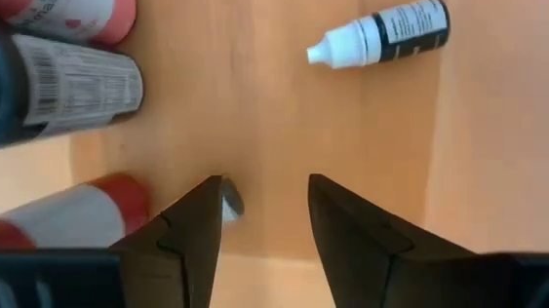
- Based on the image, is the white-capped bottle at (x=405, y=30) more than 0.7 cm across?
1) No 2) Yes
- 2
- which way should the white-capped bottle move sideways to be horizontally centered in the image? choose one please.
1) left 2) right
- 1
